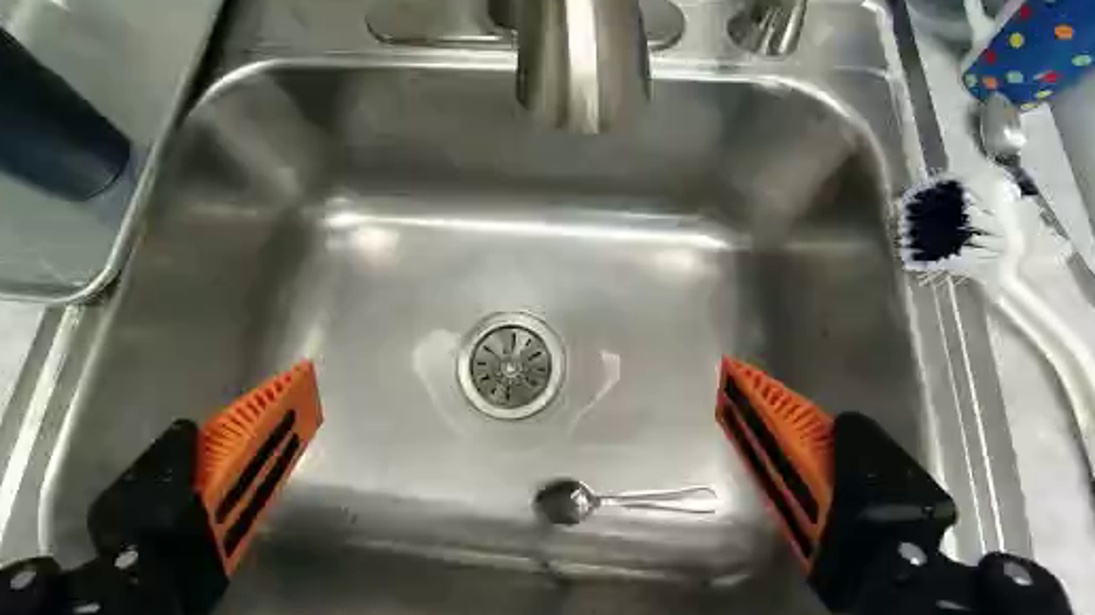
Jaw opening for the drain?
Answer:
11.6 cm
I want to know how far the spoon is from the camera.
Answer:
48.8 cm
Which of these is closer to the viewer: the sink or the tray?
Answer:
The tray
